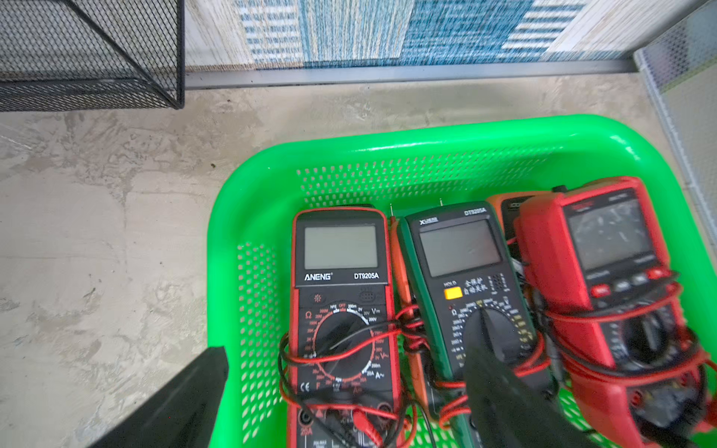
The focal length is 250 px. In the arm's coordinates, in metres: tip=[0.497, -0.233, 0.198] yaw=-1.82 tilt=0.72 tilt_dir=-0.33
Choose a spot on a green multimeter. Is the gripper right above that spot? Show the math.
Green multimeter: at (462, 271)
Where the gripper would land: (337, 321)
Gap right in the picture ≈ 0.097 m
Gap up in the picture ≈ 0.034 m
Picture right, in the arm's axes = (cos(yaw), sin(yaw)) = (cos(-1.82), sin(-1.82)) = (-0.247, -0.969)
Picture up, in the arm's axes = (-sin(yaw), cos(yaw)) = (0.969, -0.247)
Move = gap right * picture right + gap up * picture up = 0.097 * (-0.247, -0.969) + 0.034 * (0.969, -0.247) = (0.009, -0.102) m
Target = tip + move = (0.497, -0.233) + (0.009, -0.102) = (0.506, -0.335) m
Distance to move = sqrt(0.009^2 + (-0.102)^2) = 0.102 m
Lined up (within 0.02 m)? 0.102 >= 0.02, so no
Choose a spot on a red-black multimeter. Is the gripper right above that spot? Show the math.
Red-black multimeter: at (340, 290)
Where the gripper would land: (337, 321)
Gap right in the picture ≈ 0.002 m
Gap up in the picture ≈ 0.022 m
Picture right, in the arm's axes = (cos(yaw), sin(yaw)) = (cos(-1.82), sin(-1.82)) = (-0.247, -0.969)
Picture up, in the arm's axes = (-sin(yaw), cos(yaw)) = (0.969, -0.247)
Move = gap right * picture right + gap up * picture up = 0.002 * (-0.247, -0.969) + 0.022 * (0.969, -0.247) = (0.021, -0.007) m
Target = tip + move = (0.497, -0.233) + (0.021, -0.007) = (0.518, -0.240) m
Distance to move = sqrt(0.021^2 + (-0.007)^2) = 0.022 m
Lined up (within 0.02 m)? 0.022 >= 0.02, so no
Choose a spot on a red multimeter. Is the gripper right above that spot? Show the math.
Red multimeter: at (605, 252)
Where the gripper would land: (337, 321)
Gap right in the picture ≈ 0.180 m
Gap up in the picture ≈ 0.044 m
Picture right, in the arm's axes = (cos(yaw), sin(yaw)) = (cos(-1.82), sin(-1.82)) = (-0.247, -0.969)
Picture up, in the arm's axes = (-sin(yaw), cos(yaw)) = (0.969, -0.247)
Move = gap right * picture right + gap up * picture up = 0.180 * (-0.247, -0.969) + 0.044 * (0.969, -0.247) = (-0.002, -0.185) m
Target = tip + move = (0.497, -0.233) + (-0.002, -0.185) = (0.495, -0.418) m
Distance to move = sqrt((-0.002)^2 + (-0.185)^2) = 0.185 m
Lined up (within 0.02 m)? 0.185 >= 0.02, so no
